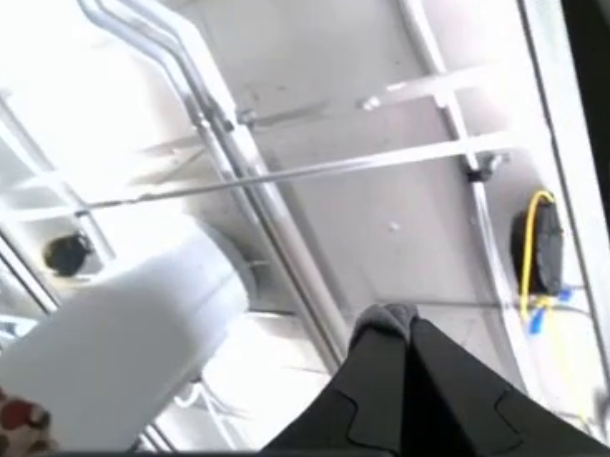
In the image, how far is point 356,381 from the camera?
0.247 ft

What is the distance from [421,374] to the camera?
82mm

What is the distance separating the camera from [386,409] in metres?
0.067

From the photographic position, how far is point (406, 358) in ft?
0.282

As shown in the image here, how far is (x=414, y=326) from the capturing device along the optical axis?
0.098 m

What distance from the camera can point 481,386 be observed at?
2.85 inches

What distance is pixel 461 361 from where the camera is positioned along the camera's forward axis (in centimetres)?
8.1

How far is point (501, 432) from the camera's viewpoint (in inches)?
2.37
